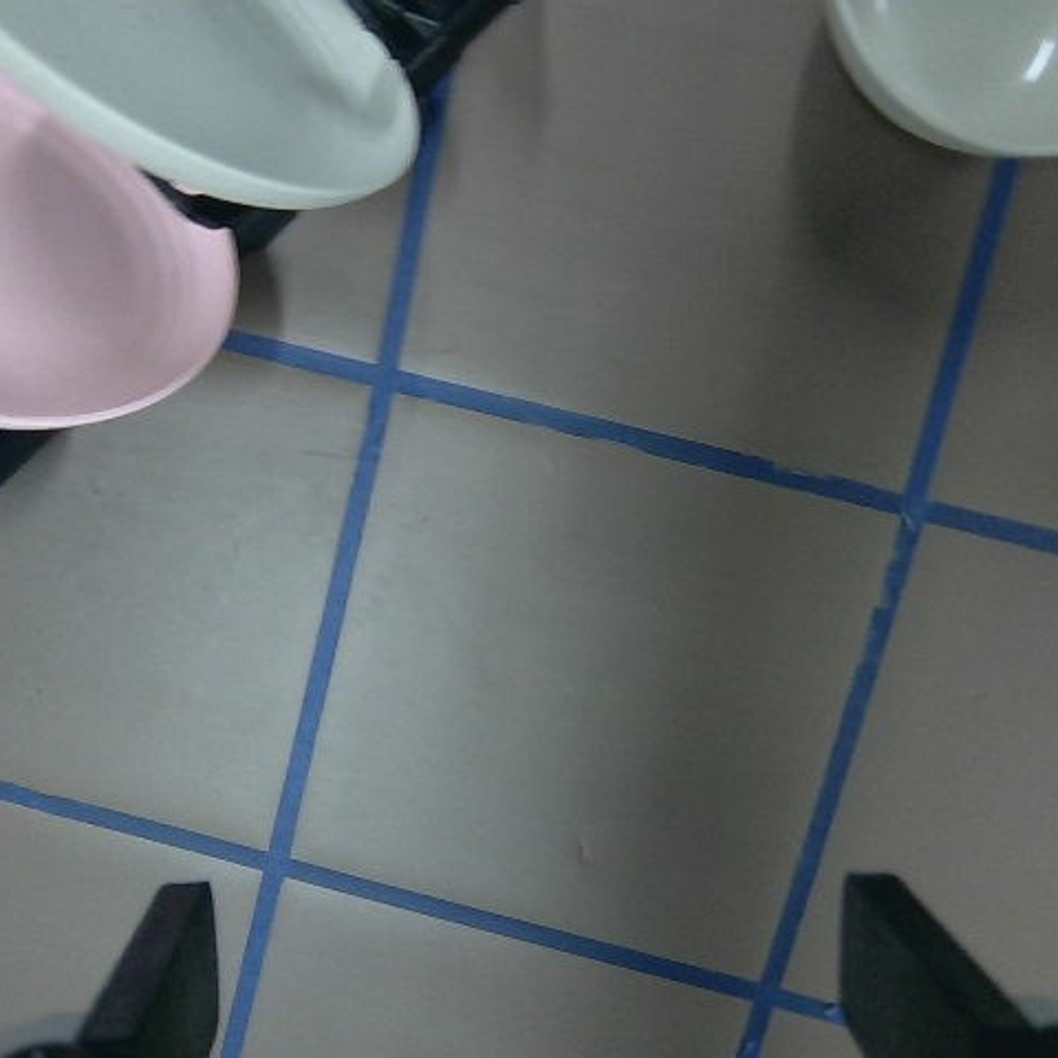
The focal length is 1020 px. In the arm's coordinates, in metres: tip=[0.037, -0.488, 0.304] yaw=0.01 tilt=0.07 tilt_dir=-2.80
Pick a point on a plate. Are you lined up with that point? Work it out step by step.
Plate: pixel (272, 104)
Where the gripper would land: (516, 570)
Error right in the image ≈ -0.086 m
Error up in the image ≈ 0.184 m
Image right, in the arm's axes = (cos(yaw), sin(yaw)) = (cos(0.01), sin(0.01)) = (1.000, 0.010)
Image up, in the arm's axes = (-sin(yaw), cos(yaw)) = (-0.010, 1.000)
Move = error right · image right + error up · image up = -0.086 · (1.000, 0.010) + 0.184 · (-0.010, 1.000) = (-0.088, 0.183) m
New position = tip + move = (0.037, -0.488) + (-0.088, 0.183) = (-0.051, -0.305) m
Length of the move = √((-0.088)² + 0.183²) = 0.203 m
Lined up (within 0.02 m)? 0.203 ≥ 0.02, so no
